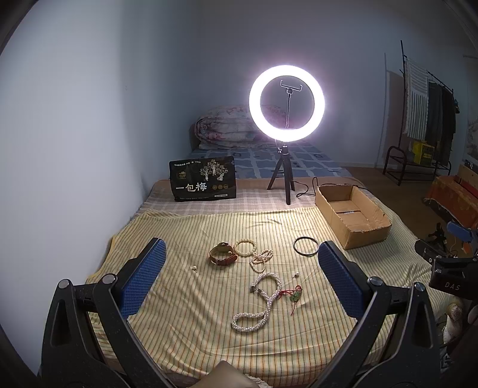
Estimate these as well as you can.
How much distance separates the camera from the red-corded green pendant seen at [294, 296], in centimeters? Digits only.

31.0

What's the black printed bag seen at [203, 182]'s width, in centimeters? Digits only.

15.1

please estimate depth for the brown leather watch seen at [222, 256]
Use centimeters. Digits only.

41.8

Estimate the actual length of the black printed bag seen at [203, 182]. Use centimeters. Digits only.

23.7

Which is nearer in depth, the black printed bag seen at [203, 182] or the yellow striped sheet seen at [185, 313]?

yellow striped sheet

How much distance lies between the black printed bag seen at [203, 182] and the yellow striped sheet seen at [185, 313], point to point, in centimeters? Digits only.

44.8

